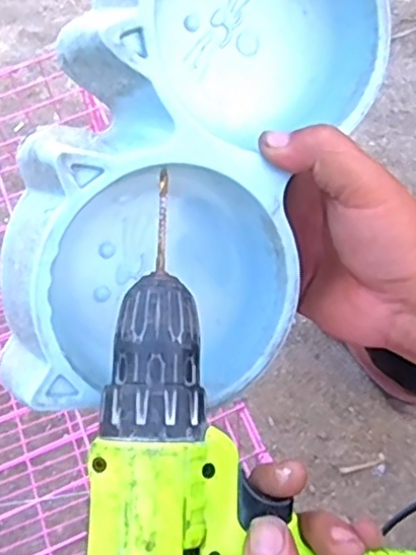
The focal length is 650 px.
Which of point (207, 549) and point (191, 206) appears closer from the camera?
point (207, 549)

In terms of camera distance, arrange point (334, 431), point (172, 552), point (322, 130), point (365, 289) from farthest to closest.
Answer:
point (334, 431)
point (365, 289)
point (322, 130)
point (172, 552)

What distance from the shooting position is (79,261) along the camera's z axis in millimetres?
325

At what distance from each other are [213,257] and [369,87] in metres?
0.115

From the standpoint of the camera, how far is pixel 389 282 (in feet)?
1.021

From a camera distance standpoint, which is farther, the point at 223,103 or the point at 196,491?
the point at 223,103

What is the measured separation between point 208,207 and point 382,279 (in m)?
0.094

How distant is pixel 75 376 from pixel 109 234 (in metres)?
0.073

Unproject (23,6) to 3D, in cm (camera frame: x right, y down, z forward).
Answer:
(-38.0, -55.9, 131.2)

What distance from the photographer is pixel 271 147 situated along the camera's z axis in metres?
0.300

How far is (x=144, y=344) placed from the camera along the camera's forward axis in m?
0.277

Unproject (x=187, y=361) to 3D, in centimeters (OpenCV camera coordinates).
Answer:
(-0.9, 3.6, 28.2)

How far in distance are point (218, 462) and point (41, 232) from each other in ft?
0.407

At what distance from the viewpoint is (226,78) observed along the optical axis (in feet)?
1.077

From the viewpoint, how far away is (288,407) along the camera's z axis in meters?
0.922

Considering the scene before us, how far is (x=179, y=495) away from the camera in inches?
10.41

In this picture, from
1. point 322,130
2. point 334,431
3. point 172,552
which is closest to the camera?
point 172,552

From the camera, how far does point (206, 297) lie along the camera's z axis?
13.72 inches

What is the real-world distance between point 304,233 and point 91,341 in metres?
0.128

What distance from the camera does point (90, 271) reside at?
32.9 cm

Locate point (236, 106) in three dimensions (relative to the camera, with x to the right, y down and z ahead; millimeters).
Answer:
(15, -88, 332)

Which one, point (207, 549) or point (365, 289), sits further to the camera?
point (365, 289)

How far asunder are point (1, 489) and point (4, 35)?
870mm
